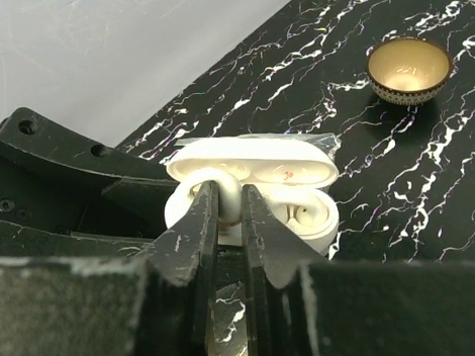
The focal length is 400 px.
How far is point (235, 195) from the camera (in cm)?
14.6
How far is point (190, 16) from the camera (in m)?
0.70
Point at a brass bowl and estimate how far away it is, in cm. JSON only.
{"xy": [407, 69], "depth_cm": 58.0}
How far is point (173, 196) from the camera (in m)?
0.15
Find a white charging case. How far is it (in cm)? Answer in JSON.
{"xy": [268, 163], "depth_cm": 14.8}
